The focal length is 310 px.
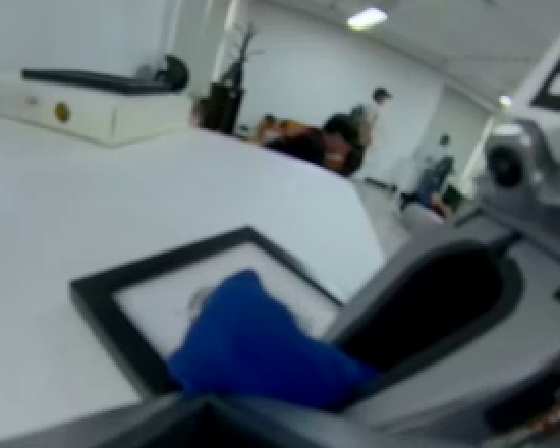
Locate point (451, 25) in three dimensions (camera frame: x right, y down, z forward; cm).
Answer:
(221.5, -241.9, 343.9)

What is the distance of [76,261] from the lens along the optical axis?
16.0 centimetres

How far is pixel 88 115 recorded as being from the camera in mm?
332

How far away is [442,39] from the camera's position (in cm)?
390.8

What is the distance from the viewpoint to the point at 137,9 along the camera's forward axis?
1004mm

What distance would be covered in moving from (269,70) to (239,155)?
4430 mm

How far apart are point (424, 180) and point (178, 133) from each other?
4387mm

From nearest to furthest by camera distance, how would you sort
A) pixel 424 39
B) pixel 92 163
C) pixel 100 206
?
1. pixel 100 206
2. pixel 92 163
3. pixel 424 39

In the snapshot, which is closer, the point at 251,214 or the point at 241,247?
the point at 241,247

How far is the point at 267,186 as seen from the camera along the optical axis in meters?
0.41

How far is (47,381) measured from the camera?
93 mm

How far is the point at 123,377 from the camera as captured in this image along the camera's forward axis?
11.2 cm

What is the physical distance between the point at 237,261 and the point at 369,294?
9.7cm

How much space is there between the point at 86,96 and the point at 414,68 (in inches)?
209.23

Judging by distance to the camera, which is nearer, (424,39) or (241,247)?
(241,247)

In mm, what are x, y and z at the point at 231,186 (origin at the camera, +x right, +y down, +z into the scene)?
(-56, -45, 359)

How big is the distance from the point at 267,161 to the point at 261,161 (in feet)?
0.05

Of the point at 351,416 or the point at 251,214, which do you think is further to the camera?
the point at 251,214

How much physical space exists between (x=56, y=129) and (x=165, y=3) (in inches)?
53.58

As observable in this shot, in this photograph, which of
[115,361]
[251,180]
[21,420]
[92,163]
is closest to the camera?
[21,420]

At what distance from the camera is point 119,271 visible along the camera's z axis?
151 mm

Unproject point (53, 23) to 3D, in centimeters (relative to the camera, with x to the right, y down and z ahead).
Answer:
(-52.9, -52.4, 56.2)

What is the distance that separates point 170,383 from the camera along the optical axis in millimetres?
109
